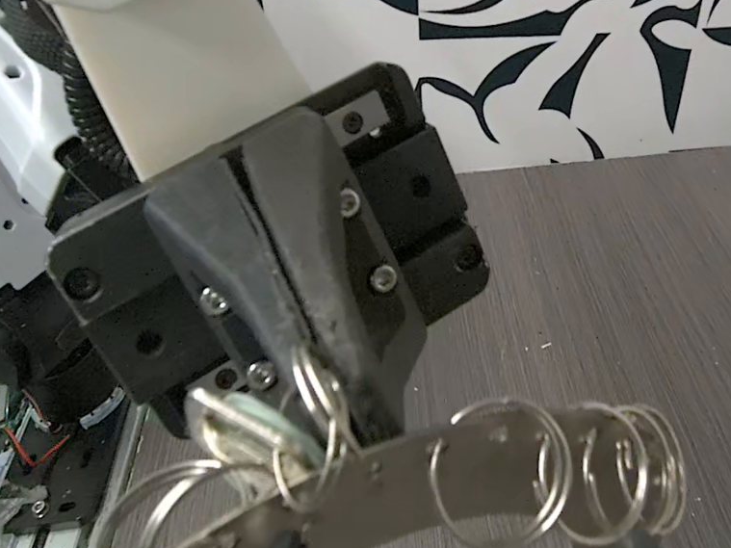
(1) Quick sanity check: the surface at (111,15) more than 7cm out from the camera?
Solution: yes
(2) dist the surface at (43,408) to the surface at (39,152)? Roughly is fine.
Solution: approximately 28cm
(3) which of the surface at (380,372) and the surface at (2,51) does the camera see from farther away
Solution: the surface at (2,51)
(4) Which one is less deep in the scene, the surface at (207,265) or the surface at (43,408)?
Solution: the surface at (207,265)
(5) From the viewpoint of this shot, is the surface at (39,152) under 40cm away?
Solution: yes
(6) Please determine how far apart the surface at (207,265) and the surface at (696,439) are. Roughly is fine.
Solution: approximately 47cm
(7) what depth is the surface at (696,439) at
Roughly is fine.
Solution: approximately 48cm
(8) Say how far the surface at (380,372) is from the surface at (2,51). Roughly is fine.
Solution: approximately 26cm
